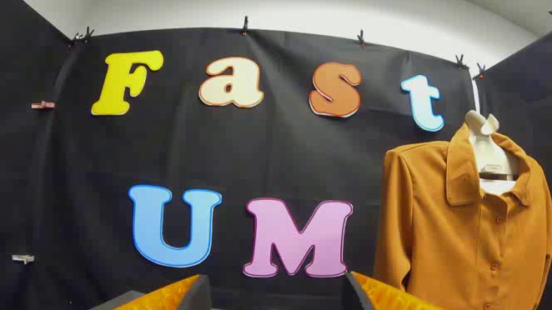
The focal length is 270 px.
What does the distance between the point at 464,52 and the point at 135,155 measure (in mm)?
1747

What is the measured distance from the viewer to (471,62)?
1.179 m

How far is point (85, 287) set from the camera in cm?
74.9

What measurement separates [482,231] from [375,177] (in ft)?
1.945

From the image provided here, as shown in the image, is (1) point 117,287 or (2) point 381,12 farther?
(2) point 381,12

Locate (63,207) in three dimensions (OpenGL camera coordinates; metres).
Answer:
(-0.828, -0.223, -0.808)

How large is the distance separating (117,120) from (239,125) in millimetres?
478

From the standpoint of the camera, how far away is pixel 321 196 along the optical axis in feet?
2.976

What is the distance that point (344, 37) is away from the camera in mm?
1131

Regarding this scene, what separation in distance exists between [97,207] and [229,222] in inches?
19.88

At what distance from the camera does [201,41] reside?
40.18 inches

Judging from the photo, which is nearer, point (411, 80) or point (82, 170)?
point (82, 170)

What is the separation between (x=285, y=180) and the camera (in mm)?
912

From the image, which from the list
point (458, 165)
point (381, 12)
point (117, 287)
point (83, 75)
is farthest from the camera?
point (381, 12)

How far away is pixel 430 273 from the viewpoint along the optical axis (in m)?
0.335

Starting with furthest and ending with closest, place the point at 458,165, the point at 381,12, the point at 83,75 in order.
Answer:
the point at 381,12 > the point at 83,75 > the point at 458,165

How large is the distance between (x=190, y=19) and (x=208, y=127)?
65.8 cm

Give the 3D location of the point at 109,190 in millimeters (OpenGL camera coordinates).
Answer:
(-600, -141, -848)

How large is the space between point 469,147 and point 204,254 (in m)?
0.824

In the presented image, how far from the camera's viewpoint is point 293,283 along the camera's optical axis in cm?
82.7

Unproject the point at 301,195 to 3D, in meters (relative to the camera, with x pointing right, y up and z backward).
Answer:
(0.085, -0.155, -0.903)

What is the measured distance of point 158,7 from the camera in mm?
1109
